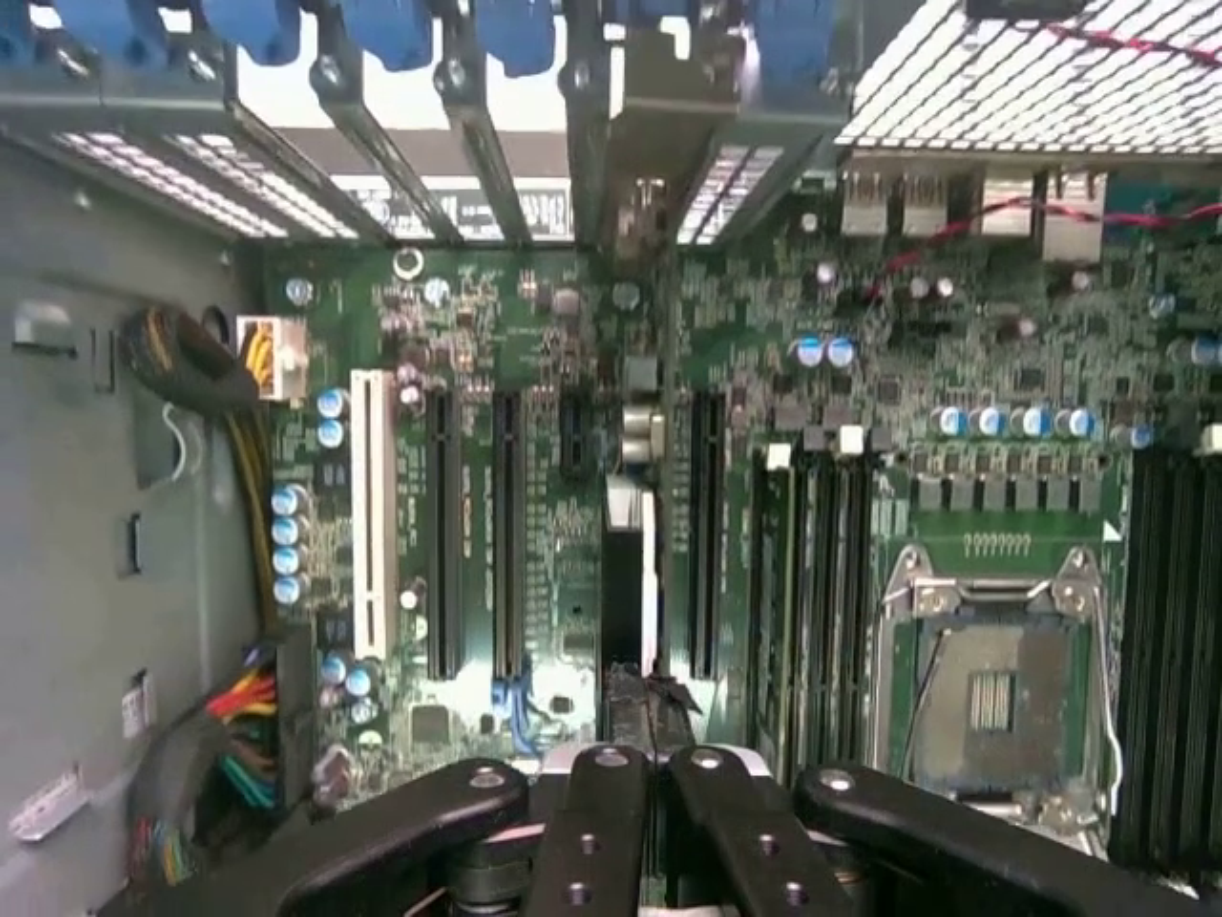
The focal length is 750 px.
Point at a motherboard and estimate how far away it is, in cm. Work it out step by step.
Location: (884, 430)
Edge pixels: (277, 493), (1129, 502)
Size in pixels = sqrt((1129 - 277)^2 + (502 - 493)^2) = 852 px
True size: about 27.1 cm
Distance = focal length * true size / size in pixels = 750 * 27.1 / 852 = 23.9 cm
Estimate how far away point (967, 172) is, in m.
0.21
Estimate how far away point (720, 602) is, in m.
0.24
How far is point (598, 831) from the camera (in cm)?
8.8
